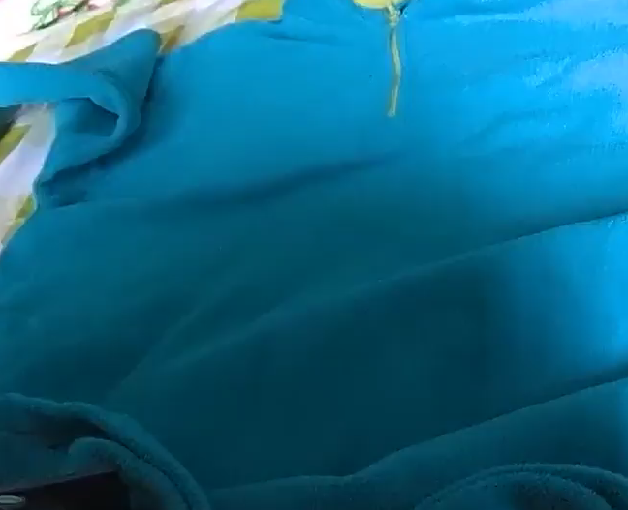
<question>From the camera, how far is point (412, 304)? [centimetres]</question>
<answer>Approximately 26.3 centimetres.</answer>
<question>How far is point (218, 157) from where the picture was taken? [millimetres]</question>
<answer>426 millimetres or so.</answer>
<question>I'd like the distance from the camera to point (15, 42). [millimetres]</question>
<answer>It's 836 millimetres away.</answer>
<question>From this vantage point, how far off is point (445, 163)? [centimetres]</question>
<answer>36.0 centimetres or so.</answer>
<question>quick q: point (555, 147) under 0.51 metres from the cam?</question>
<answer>Yes.</answer>
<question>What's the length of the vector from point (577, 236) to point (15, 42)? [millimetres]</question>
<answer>Around 804 millimetres, point to point.</answer>
